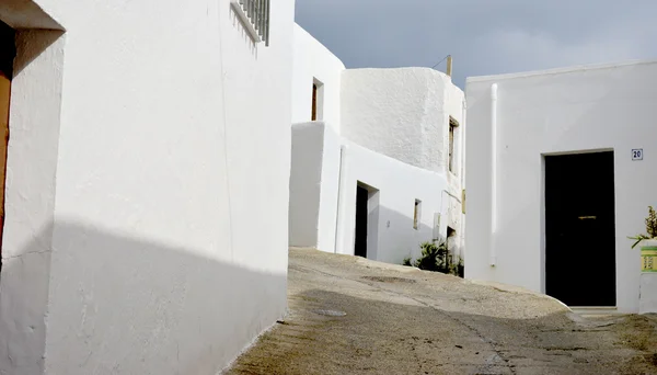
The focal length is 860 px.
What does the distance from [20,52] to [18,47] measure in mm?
22

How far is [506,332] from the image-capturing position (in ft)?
27.3

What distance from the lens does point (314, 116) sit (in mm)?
22703

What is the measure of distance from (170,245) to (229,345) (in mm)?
1551

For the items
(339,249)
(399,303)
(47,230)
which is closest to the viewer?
(47,230)

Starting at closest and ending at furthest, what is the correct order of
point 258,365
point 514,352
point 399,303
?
point 258,365 < point 514,352 < point 399,303

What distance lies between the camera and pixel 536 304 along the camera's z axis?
10992 millimetres

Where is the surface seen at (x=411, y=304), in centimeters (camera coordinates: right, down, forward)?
(97, 137, 1007)

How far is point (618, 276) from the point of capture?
12.8 metres

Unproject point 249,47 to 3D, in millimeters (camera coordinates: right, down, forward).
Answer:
(-607, -1067, 6566)

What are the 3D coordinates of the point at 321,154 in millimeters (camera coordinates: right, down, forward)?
(-146, -686, 17641)

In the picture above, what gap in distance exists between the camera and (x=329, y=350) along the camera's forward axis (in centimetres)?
674

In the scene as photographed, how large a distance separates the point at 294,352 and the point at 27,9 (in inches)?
158

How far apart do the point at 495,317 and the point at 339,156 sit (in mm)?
9520

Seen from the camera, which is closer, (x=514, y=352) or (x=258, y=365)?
(x=258, y=365)

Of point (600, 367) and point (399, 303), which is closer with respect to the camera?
point (600, 367)

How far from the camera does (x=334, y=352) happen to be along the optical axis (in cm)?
670

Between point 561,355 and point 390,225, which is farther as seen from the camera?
point 390,225

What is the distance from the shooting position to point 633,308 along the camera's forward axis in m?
12.6

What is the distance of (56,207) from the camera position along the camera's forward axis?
10.8 ft

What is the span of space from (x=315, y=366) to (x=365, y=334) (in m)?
1.45

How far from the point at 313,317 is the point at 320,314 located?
220mm

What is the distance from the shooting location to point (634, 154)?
13.0m
